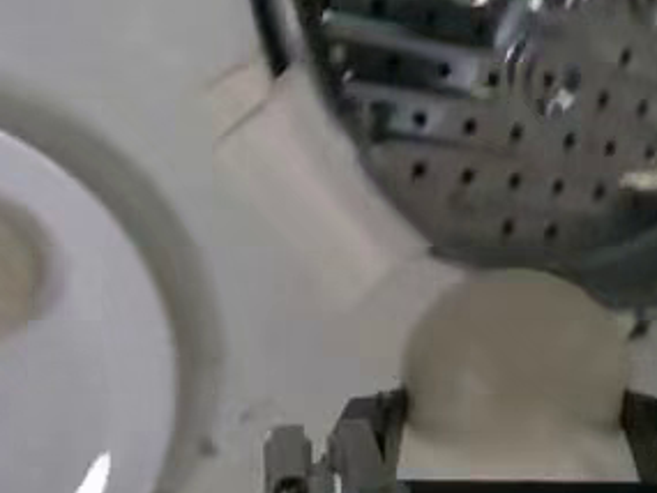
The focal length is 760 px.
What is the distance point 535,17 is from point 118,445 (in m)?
0.340

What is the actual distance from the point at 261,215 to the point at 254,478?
174 mm

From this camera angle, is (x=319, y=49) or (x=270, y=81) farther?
(x=270, y=81)

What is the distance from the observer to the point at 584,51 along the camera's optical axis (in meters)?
0.355

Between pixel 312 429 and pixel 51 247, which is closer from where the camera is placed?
pixel 51 247

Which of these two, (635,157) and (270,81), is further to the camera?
(270,81)

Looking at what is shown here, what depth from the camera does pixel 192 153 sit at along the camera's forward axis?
1.543ft

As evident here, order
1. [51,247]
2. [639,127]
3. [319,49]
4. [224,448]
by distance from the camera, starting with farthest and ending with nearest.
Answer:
1. [224,448]
2. [51,247]
3. [639,127]
4. [319,49]

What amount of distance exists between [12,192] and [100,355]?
3.96 inches

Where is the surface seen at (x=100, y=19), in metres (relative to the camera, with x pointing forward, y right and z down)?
(0.448, -0.123, -0.126)

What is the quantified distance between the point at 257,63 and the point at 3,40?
0.433ft

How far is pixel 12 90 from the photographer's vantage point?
44.5cm

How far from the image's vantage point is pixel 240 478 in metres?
0.513

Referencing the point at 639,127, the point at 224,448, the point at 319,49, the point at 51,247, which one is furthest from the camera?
the point at 224,448

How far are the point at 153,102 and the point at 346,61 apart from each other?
164 millimetres

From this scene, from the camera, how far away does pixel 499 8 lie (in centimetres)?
34.3

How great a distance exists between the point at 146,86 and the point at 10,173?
0.280 feet

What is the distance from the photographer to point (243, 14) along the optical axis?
462 millimetres

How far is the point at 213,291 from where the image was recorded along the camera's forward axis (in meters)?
0.488

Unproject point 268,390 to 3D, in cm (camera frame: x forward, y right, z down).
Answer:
(50.7, -3.6, 9.3)

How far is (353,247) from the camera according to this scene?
50.2 centimetres

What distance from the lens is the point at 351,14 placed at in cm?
33.2

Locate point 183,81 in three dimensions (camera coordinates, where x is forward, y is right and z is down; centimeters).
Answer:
(46.2, -8.1, -9.6)
